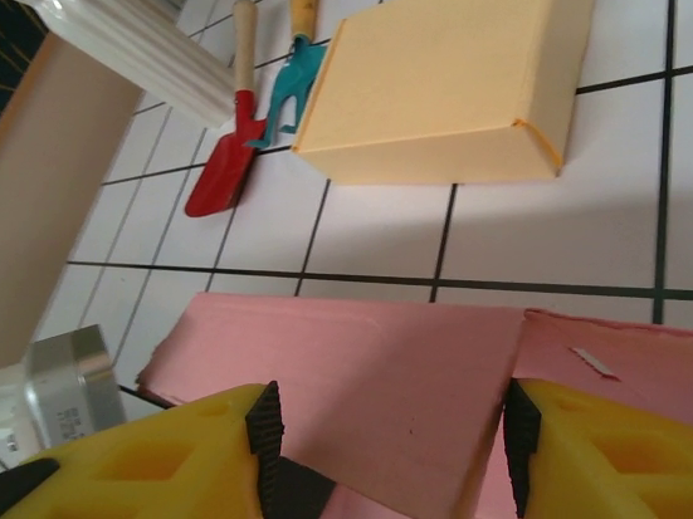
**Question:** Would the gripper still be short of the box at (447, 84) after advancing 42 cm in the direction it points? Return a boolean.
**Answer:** False

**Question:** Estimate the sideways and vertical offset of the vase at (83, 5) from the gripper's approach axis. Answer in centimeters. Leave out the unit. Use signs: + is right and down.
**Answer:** [-22, -6]

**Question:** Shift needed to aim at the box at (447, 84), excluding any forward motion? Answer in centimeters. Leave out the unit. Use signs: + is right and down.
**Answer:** [3, -3]

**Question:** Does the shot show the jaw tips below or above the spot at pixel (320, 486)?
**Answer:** Above

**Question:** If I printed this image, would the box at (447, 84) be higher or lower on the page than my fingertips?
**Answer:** Higher

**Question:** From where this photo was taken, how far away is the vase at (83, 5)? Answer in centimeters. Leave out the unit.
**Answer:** 36

